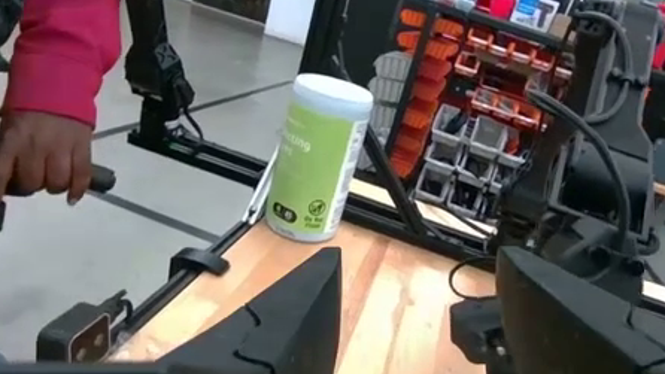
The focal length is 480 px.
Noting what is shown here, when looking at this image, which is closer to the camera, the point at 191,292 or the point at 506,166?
the point at 191,292

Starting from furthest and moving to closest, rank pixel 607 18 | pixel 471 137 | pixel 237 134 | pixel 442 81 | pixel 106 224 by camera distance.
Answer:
pixel 237 134 > pixel 442 81 > pixel 471 137 > pixel 106 224 > pixel 607 18

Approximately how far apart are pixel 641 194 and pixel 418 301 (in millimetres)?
308

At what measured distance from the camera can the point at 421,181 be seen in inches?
96.02

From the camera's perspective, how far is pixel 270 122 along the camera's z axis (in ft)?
12.067

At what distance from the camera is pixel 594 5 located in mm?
497

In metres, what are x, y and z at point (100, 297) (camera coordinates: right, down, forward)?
(-0.764, 0.365, 1.656)

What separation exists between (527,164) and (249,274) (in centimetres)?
41.2

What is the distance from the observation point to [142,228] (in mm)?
2074

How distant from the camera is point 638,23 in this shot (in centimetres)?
43.7

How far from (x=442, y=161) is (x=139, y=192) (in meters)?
1.462

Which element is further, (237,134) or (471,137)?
(237,134)

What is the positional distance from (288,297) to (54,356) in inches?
14.11

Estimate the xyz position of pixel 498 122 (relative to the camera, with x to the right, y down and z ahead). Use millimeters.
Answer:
(786, -303, 2210)

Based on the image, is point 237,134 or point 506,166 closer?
point 506,166

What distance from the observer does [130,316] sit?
45.5 cm

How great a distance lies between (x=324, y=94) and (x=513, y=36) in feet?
6.129

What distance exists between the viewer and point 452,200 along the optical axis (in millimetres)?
2392

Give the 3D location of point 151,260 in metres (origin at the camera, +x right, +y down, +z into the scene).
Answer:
(-0.685, 0.278, 1.894)

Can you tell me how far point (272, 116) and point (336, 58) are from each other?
10.396 feet

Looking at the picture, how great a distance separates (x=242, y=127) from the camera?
3.436 meters

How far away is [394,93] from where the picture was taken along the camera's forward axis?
2680mm

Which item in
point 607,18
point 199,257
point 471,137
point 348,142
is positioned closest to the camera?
point 607,18
